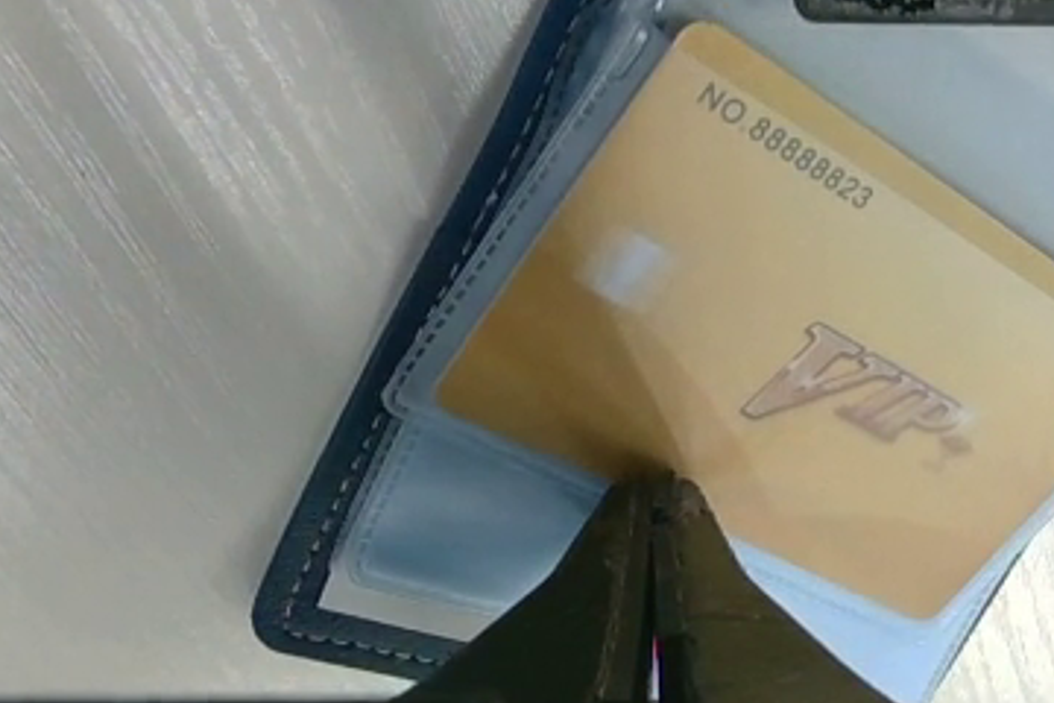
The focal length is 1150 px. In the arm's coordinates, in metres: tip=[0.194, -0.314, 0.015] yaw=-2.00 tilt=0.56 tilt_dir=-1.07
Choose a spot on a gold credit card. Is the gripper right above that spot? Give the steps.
Gold credit card: at (762, 309)
Spot straight below the gripper: (639, 490)
Error right in the picture ≈ 0.013 m
Error up in the picture ≈ 0.028 m
Picture right, in the arm's axes = (cos(yaw), sin(yaw)) = (cos(-2.00), sin(-2.00)) = (-0.416, -0.909)
Picture up, in the arm's axes = (-sin(yaw), cos(yaw)) = (0.909, -0.416)
Move = error right × picture right + error up × picture up = 0.013 × (-0.416, -0.909) + 0.028 × (0.909, -0.416) = (0.020, -0.023) m
Target = tip + move = (0.194, -0.314) + (0.020, -0.023) = (0.214, -0.337) m
Length of the move = √(0.020² + (-0.023)²) = 0.030 m
Lined up (within 0.02 m)? 0.030 ≥ 0.02, so no
